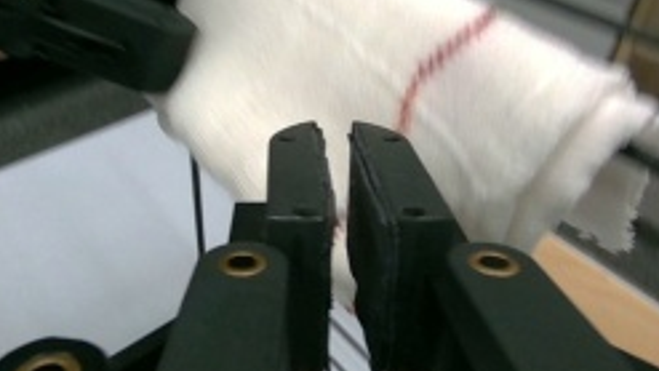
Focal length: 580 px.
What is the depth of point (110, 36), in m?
0.164
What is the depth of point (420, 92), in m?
0.135
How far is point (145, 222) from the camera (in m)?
0.449
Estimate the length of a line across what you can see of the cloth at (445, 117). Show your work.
Real span ≈ 12.7 cm
Edge pixels: (199, 35), (647, 185)
Span in the image = sqrt((647 - 199)^2 + (185 - 35)^2) = 472 px
